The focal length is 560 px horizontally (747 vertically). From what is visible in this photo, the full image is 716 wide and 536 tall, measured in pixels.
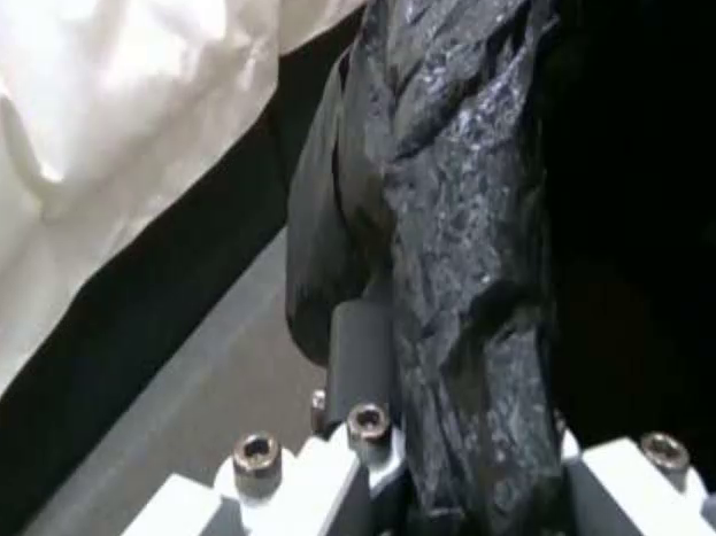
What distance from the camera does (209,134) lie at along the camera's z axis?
0.380 metres

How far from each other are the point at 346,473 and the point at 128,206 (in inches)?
11.32

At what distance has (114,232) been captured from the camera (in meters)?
0.331

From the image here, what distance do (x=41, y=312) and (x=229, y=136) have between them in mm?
155

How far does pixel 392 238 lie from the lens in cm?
10.2

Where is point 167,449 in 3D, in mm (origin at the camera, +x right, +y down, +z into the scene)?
(-139, 100, 410)

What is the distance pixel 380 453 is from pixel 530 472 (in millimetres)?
26

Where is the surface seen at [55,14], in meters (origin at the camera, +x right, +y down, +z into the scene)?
(-0.147, -0.093, 0.278)

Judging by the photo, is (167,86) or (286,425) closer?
(167,86)

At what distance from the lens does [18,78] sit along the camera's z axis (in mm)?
264

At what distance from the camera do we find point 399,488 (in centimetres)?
9.7

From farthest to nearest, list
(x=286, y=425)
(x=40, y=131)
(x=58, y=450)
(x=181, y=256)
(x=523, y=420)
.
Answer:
(x=286, y=425)
(x=181, y=256)
(x=58, y=450)
(x=40, y=131)
(x=523, y=420)

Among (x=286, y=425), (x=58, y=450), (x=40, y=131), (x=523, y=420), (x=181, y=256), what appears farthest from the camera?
(x=286, y=425)

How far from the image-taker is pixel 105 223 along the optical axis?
0.322 meters

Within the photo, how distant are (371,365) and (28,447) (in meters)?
0.286

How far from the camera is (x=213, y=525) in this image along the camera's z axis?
0.081m

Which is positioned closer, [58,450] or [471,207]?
[471,207]

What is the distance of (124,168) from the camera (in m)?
0.322

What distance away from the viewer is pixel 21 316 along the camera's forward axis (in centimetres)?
28.0

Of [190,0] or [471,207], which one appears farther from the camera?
[190,0]

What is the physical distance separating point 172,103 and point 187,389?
0.542 ft

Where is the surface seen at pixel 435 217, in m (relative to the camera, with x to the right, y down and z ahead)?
(0.013, -0.006, 0.096)
